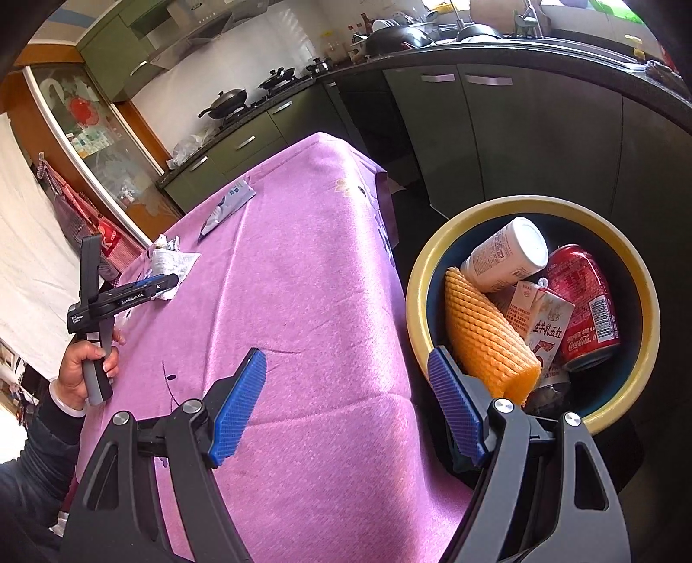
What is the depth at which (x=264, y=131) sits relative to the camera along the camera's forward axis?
4.731 ft

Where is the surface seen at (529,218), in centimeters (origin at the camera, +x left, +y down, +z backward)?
(-18.9, -6.9, -21.8)

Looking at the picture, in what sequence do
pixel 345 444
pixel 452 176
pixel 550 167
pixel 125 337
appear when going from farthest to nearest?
1. pixel 452 176
2. pixel 550 167
3. pixel 125 337
4. pixel 345 444

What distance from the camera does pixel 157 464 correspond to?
0.150m

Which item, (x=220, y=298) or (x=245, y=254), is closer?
(x=220, y=298)

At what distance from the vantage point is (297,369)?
159 millimetres

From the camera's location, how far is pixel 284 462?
0.122 meters

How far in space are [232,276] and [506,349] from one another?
0.837ft

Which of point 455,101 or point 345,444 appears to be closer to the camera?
point 345,444

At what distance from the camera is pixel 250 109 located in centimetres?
143.8

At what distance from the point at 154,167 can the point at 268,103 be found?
952mm

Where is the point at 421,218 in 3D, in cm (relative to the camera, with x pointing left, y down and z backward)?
(-36.9, -32.0, -119.8)

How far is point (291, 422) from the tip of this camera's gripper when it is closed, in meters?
0.053

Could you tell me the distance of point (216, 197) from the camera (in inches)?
16.81

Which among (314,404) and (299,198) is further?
(299,198)

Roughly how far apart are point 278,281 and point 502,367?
0.600 ft

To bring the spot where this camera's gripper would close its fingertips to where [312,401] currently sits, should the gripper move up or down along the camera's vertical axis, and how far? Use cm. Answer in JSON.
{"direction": "down", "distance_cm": 2.9}

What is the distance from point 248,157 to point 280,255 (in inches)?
63.28

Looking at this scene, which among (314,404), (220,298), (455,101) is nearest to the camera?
(314,404)

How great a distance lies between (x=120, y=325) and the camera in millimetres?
372

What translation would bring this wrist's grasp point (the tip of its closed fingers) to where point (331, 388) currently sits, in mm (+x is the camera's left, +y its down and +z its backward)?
(8, 20, -12)

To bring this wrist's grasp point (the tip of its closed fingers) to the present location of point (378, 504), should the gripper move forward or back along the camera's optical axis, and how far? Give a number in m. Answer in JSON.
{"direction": "back", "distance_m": 0.038}

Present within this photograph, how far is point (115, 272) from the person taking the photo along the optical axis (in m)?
1.036

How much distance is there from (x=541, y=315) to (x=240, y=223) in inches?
14.18

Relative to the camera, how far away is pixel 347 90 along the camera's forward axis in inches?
42.34

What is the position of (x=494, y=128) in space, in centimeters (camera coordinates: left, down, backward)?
(-34.8, -36.1, -46.1)

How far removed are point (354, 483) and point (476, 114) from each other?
2.313ft
